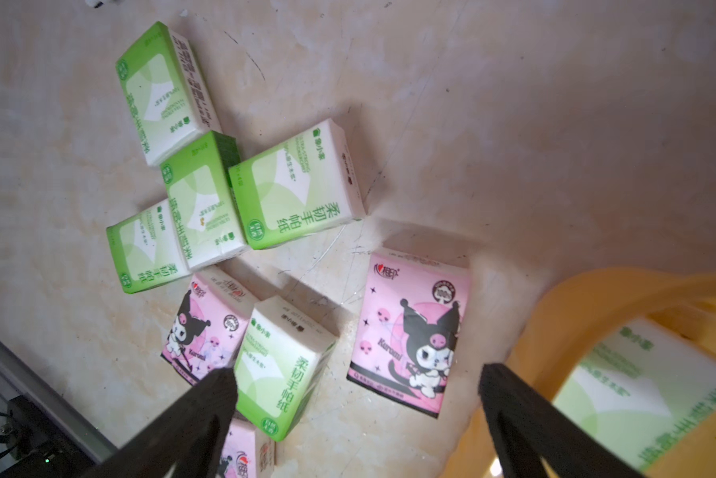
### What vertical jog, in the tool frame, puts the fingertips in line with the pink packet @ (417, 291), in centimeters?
0.3 cm up.

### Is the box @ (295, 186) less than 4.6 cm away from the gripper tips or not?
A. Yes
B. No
B. No

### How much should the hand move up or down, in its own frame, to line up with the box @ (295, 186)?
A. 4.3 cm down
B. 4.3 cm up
B. 4.3 cm up

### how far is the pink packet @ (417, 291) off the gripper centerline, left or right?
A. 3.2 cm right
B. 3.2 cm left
A. 3.2 cm right

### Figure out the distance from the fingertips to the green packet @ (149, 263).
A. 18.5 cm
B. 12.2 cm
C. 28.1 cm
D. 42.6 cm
A. 18.5 cm

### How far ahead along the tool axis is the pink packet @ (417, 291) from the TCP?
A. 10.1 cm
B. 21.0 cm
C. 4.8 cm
C. 4.8 cm

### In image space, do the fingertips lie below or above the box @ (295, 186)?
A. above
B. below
B. below

